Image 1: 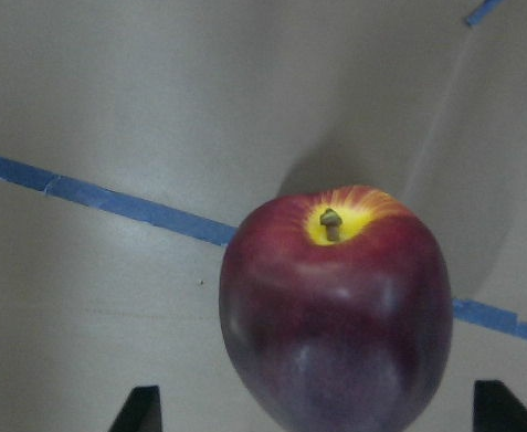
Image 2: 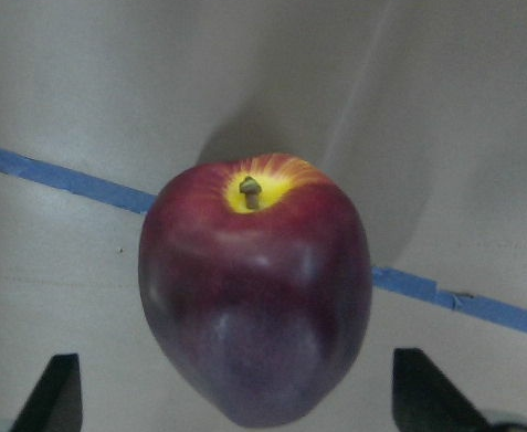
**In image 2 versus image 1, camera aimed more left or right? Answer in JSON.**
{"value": "right"}

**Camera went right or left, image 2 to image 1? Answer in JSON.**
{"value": "left"}

